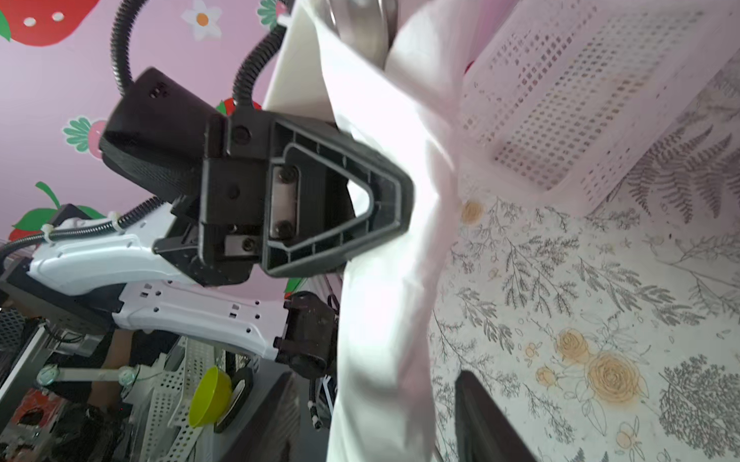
Of the napkin at 384,319 and the surface at 590,345, the more distant from the viewpoint is the surface at 590,345.
From the viewpoint of this photo, the surface at 688,347 is 0.274 m away.
Ranking the surface at 304,251 and the spoon at 358,4 by depth, the farther comes out as the surface at 304,251.
From the look of it, the surface at 712,207 is 0.295 m from the camera.
